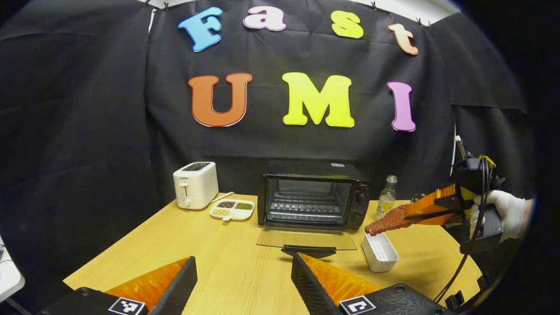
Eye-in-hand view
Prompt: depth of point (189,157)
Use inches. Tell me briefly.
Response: The range from the camera to point (189,157) is 34.5 inches.

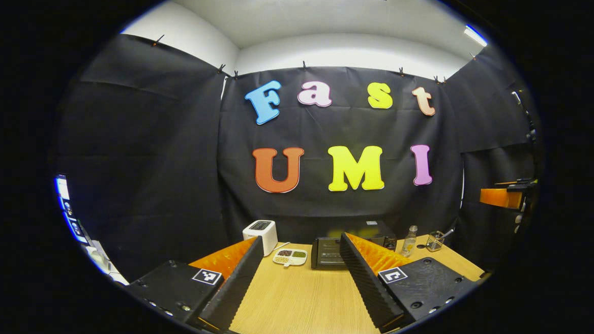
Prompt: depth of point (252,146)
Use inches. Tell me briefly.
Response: The range from the camera to point (252,146) is 37.8 inches.

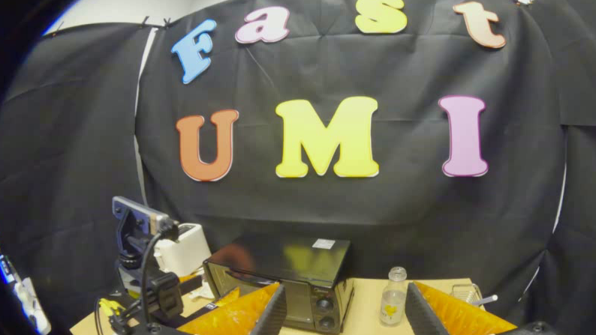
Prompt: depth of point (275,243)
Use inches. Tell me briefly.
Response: The range from the camera to point (275,243) is 24.7 inches.

